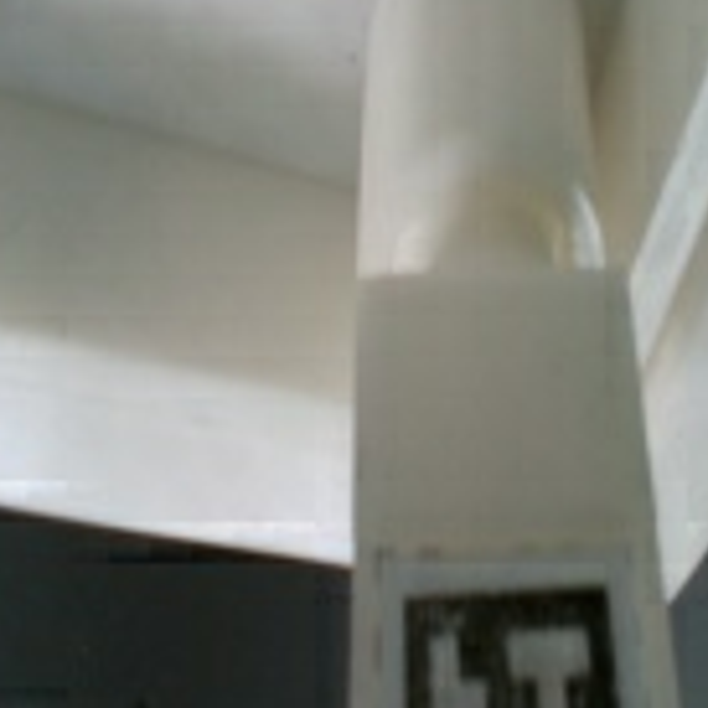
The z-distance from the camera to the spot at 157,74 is 0.13 m.
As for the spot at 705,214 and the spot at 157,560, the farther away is the spot at 157,560.
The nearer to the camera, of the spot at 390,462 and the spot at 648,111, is the spot at 390,462.
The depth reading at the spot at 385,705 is 0.08 m.
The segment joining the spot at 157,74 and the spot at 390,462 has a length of 0.06 m.
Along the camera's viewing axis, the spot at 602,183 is 0.12 m out.
